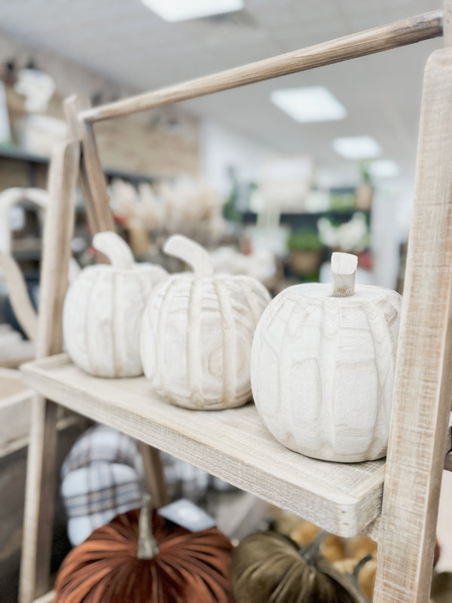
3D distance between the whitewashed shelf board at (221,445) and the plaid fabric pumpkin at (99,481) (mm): 419
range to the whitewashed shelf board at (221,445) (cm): 73
